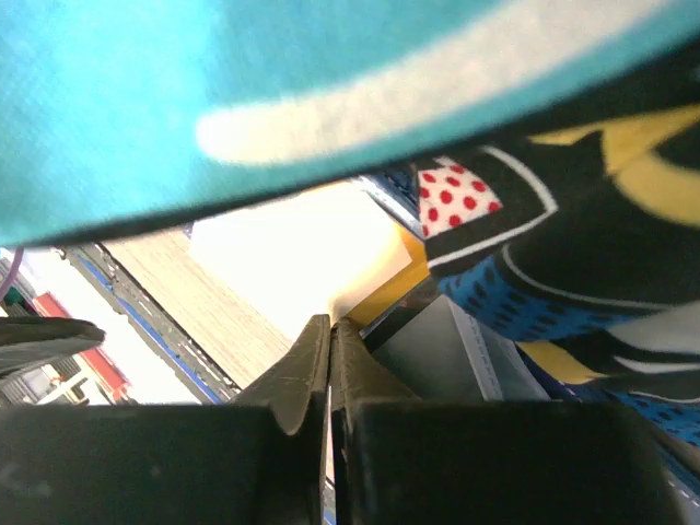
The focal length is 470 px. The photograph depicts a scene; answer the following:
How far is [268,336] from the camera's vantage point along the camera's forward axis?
0.21 m

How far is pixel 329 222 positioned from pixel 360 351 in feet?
0.12

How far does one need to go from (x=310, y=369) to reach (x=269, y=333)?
4.60 inches

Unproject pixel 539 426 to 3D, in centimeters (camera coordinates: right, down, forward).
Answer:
(1.3, 1.1, 3.3)

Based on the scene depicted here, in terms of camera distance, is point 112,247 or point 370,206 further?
point 112,247

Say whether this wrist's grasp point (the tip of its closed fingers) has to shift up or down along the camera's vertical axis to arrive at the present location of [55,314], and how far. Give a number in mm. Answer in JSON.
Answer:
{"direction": "down", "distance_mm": 61}

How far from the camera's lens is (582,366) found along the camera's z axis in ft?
0.24

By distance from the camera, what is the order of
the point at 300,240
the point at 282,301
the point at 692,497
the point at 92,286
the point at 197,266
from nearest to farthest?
the point at 692,497 < the point at 300,240 < the point at 282,301 < the point at 197,266 < the point at 92,286

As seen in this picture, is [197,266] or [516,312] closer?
[516,312]

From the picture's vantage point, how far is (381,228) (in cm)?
11.2

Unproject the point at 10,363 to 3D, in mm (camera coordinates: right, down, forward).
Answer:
(-92, 27, 124)

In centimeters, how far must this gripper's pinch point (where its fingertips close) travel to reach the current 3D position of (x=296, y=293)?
1.9

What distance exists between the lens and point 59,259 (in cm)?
46.5

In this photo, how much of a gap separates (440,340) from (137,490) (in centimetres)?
9.4

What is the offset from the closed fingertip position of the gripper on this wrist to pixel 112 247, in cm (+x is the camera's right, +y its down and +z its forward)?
(-15.0, -3.0, 15.8)

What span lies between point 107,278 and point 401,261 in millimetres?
329

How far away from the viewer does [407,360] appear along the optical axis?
12.2 cm

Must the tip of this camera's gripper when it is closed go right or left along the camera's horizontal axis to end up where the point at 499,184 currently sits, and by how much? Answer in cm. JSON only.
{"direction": "right", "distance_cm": 2.5}

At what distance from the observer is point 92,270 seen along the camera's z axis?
39.1 cm

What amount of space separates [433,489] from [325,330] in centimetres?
9.9

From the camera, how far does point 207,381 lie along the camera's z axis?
1.145 feet

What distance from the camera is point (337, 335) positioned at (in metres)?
0.12

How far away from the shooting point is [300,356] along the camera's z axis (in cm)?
10.5

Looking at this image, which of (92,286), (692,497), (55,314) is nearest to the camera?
(692,497)

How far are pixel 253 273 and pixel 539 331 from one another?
0.412 feet

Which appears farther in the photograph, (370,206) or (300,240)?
(300,240)

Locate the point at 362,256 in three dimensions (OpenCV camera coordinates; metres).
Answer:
(0.003, -0.002, 0.123)
